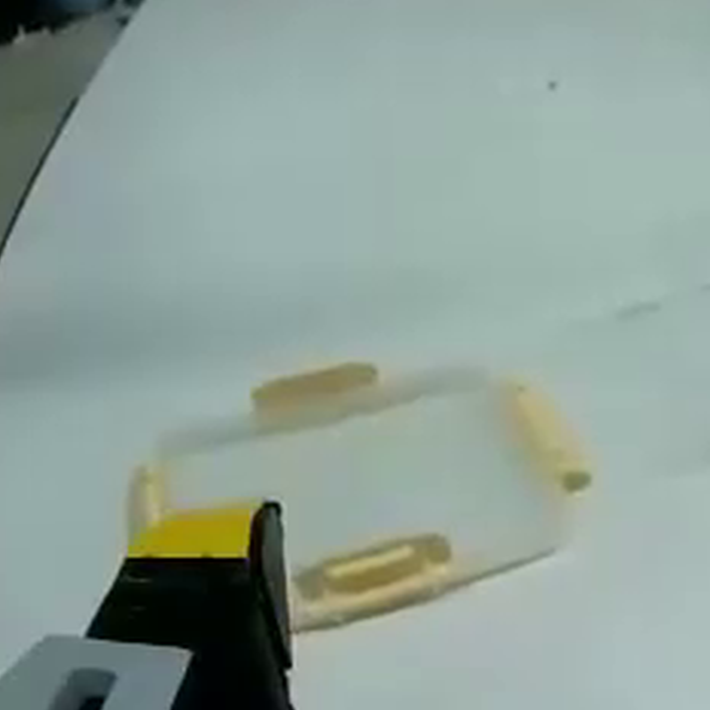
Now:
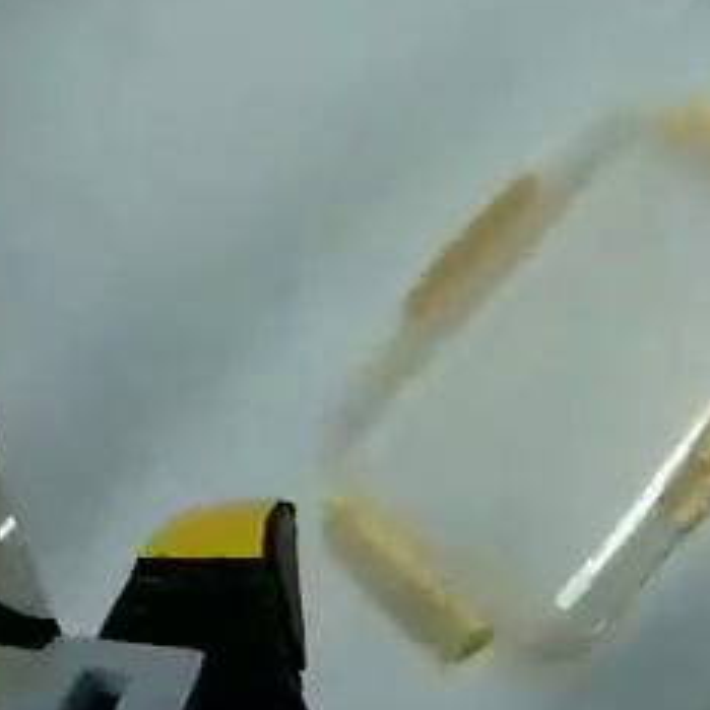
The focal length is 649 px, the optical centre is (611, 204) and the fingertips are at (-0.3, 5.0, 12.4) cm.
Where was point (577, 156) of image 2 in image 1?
[424, 379]
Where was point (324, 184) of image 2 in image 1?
[271, 300]
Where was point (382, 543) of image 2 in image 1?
[154, 506]
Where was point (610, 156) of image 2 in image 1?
[447, 392]
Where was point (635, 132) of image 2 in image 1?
[477, 385]
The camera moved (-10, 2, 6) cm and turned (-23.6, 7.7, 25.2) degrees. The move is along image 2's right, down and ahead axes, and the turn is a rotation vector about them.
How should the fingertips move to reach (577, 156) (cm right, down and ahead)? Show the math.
Match in image 1: (424, 379)
Lens distortion: small
With the camera's turn undone = (424, 379) rotated by (23.6, -7.7, -25.2) degrees = (374, 198)
Shift in x = 374 − 577 = -203 px
Pixels from centre = 374 − 611 = -237 px
Depth = (focal length × move right − pixels from centre × move ahead) / shift = (649 × (-10) − (-237) × 6) / (-203) = (-6490 − (-1422)) / (-203) = -5068 / (-203) = 25.0 cm
Right of the camera = (x − centre x) × depth / focal length = (577 − 611) × 25.0 / 649 = -1.3 cm
Down from the camera = (y − centre y) × depth / focal length = (156 − 204) × 25.0 / 649 = -1.8 cm
Offset = (right, down, depth) − fingertips = (-1.3, -1.8, 25.0) − (-0.3, 5.0, 12.4) = (-1.0, -6.8, 12.6) cm
Between the fingers? no
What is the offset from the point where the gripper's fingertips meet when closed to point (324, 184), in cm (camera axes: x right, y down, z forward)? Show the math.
Match in image 1: (271, 300)
Lens distortion: too large to triangulate
Depth by eye ≈ 25.4 cm
Right of the camera ≈ -12.1 cm
Down from the camera ≈ -0.9 cm
Offset = (right, down, depth) − fingertips = (-12.1, -0.9, 25.4) − (-0.3, 5.0, 12.4) = (-11.8, -5.9, 13.0) cm
Between the fingers? no
